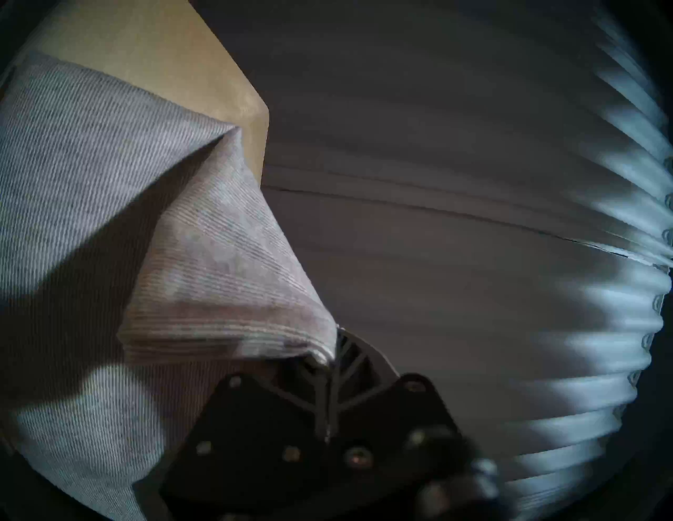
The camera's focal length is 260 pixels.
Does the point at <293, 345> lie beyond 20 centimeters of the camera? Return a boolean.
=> False
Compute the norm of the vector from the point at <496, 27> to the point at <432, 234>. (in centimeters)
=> Roughly 85.5 centimeters.
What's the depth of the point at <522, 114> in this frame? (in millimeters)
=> Roughly 796 millimeters.
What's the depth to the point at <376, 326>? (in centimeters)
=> Roughly 94.4 centimeters.
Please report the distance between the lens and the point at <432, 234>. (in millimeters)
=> Roughly 887 millimeters.
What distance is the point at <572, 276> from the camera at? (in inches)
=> Roughly 35.1 inches.
